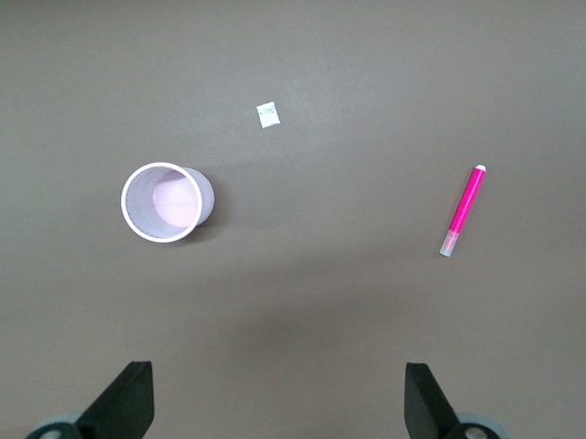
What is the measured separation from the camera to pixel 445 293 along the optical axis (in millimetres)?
587

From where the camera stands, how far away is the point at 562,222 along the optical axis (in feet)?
1.890

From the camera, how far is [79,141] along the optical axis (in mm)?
560

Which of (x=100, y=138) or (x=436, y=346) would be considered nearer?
(x=100, y=138)

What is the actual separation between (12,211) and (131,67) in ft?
0.810

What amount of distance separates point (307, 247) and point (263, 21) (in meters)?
0.299

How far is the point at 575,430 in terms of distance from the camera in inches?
24.10

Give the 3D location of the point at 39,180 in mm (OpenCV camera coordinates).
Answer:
(-332, -51, 566)

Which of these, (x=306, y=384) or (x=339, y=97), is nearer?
(x=339, y=97)

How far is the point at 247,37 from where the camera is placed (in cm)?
54.5

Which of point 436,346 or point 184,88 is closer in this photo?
point 184,88

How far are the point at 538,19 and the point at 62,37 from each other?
0.618 m

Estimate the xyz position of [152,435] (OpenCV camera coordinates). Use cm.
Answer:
(-19.7, 30.4, 60.9)

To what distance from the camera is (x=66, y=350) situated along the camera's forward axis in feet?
1.949

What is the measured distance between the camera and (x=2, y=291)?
0.583 metres

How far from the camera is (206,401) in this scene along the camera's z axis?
0.603 meters

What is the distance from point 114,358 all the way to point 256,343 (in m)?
0.196

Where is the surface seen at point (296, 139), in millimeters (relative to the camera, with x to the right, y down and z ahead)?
(6, -106, 561)

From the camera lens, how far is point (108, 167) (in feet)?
1.851

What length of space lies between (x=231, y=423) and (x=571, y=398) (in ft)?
1.611

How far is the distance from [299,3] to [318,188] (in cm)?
23.9
